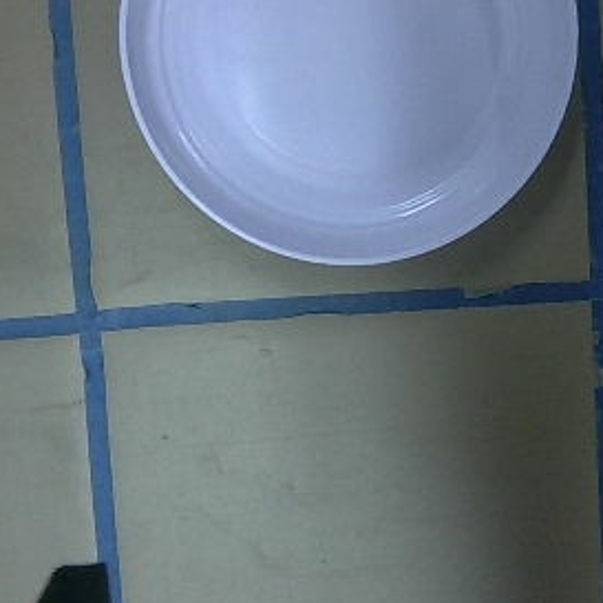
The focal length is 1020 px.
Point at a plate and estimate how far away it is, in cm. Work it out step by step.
Location: (350, 27)
Opposite edges: (120, 34), (575, 34)
Span in the image = 575 - 120 = 455 px
Physical span: about 20.1 cm
Distance from the camera = focal length * physical span / span in the image = 1020 * 20.1 / 455 = 45.1 cm
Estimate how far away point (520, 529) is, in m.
0.494
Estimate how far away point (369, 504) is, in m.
0.492
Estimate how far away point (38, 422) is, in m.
0.488
